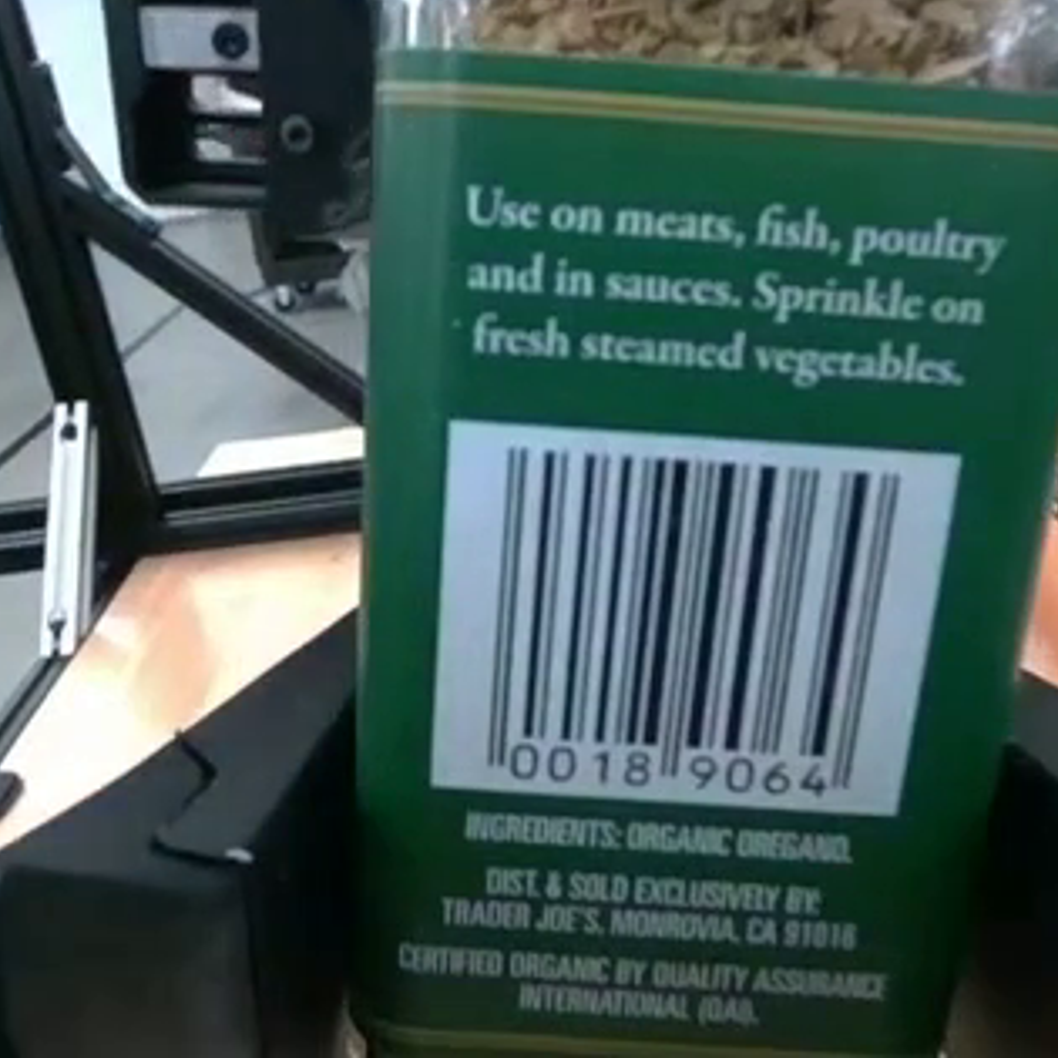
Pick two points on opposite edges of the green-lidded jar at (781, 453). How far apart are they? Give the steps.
Physical size ≈ 4.1 cm
Edge pixels: (370, 443), (1052, 460)
Size in the image = √((1052 - 370)² + (460 - 443)²) = 682 px
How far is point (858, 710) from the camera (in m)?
0.067
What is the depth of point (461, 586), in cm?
6.6
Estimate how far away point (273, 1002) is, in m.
0.064
